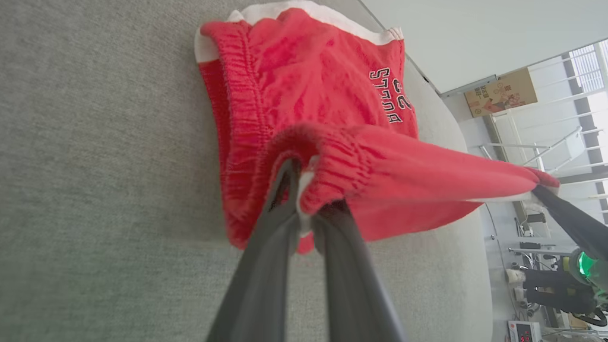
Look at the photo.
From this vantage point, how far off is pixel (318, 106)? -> 20.9 cm.
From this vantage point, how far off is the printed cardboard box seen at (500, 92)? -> 257.6 cm.
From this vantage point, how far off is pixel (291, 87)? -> 17.7 cm.
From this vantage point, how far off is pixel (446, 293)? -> 38.6 cm.
